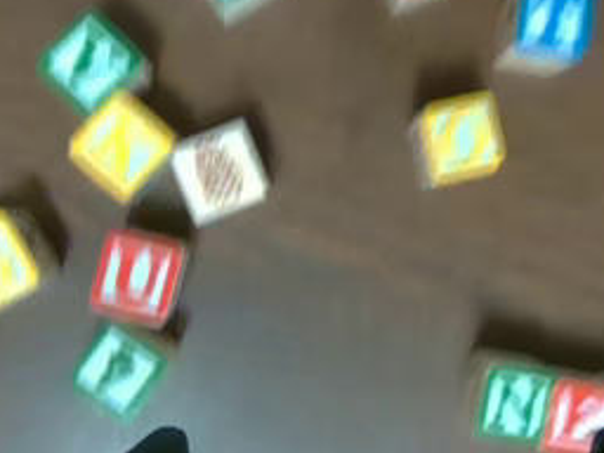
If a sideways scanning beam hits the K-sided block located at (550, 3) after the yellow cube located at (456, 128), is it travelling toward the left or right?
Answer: Right.
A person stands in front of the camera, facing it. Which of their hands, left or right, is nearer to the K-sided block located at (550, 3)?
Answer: Left.
